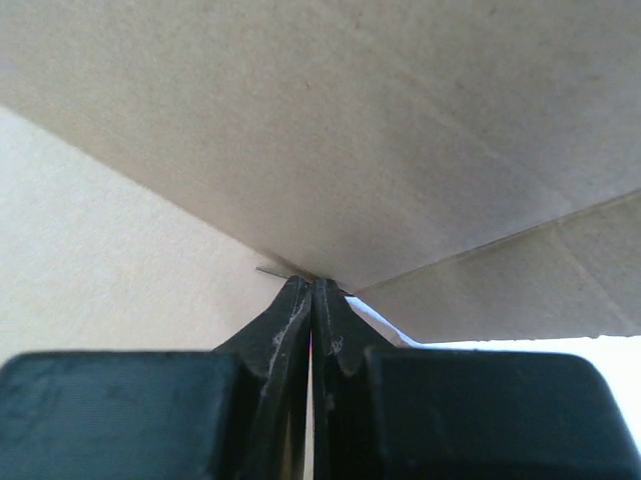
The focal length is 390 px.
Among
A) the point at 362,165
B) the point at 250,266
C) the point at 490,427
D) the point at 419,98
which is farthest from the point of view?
the point at 250,266

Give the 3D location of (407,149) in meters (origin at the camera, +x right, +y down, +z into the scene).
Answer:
(0.020, -0.019, 0.087)

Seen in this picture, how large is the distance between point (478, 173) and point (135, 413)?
0.251 ft

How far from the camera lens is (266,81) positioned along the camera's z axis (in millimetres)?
87

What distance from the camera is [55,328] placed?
198mm

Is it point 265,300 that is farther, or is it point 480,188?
point 265,300

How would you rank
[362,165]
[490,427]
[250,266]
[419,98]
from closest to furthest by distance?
[490,427]
[419,98]
[362,165]
[250,266]

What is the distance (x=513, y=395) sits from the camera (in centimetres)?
3.1

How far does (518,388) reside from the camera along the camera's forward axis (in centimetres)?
3.1

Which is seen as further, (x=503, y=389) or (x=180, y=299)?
(x=180, y=299)

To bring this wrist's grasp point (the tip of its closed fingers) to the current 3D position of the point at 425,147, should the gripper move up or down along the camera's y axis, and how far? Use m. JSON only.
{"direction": "up", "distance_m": 0.038}

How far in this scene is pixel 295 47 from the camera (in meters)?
0.077

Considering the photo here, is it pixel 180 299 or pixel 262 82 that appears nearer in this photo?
pixel 262 82

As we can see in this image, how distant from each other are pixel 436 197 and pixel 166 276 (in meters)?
0.142

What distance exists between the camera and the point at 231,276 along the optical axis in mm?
185

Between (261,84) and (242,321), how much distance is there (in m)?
0.125

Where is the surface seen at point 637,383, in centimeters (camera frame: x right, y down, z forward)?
(13.7, 6.3, 16.8)

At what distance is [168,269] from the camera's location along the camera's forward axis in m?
0.189

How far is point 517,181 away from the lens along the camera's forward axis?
80 mm

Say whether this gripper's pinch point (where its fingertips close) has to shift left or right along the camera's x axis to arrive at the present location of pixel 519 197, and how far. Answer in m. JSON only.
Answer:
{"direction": "right", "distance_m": 0.045}

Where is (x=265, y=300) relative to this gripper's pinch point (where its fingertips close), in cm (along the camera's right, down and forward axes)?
(-2.2, 1.1, 3.5)

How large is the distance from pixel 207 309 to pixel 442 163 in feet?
0.460

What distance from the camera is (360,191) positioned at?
0.351 ft

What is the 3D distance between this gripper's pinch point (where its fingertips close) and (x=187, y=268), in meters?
0.071

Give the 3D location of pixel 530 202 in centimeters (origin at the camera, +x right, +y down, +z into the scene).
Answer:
(4.5, -0.7, 8.3)

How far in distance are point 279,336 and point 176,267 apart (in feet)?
0.387

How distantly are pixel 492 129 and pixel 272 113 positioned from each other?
0.164 ft
